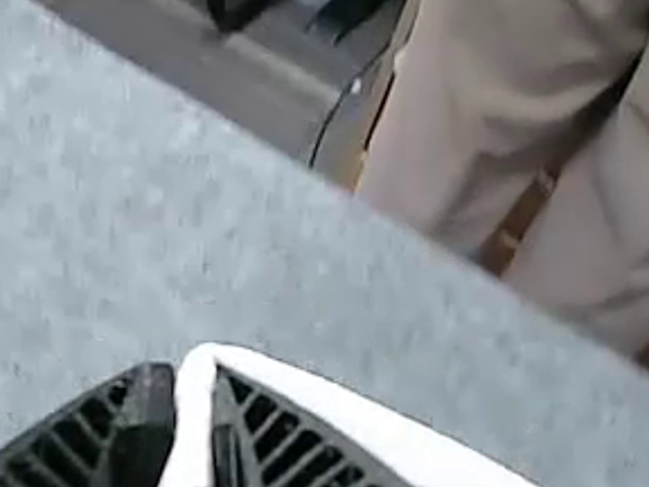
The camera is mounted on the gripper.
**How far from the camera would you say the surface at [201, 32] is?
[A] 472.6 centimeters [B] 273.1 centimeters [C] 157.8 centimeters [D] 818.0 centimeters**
C

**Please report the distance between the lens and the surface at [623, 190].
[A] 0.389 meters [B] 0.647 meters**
B

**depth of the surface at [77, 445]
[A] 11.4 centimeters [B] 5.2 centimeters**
A

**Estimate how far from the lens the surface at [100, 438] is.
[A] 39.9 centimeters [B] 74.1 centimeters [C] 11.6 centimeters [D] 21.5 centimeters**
C

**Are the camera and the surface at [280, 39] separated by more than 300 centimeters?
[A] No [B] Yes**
A

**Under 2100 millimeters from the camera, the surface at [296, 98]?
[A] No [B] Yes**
B

